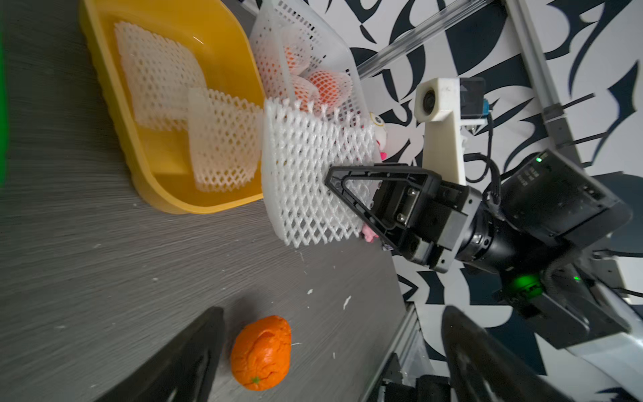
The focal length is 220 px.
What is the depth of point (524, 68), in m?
0.525
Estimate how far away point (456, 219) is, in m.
0.158
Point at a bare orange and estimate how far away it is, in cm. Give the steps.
Position in the image: (261, 352)
Endpoints: (230, 353), (290, 353)
Size in pixels = 290 − 230 = 60 px
True size ≈ 6.3 cm
Distance from the camera = focal length × true size ÷ size in pixels = 220 × 6.3 ÷ 60 = 23.1 cm
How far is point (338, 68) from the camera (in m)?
0.520
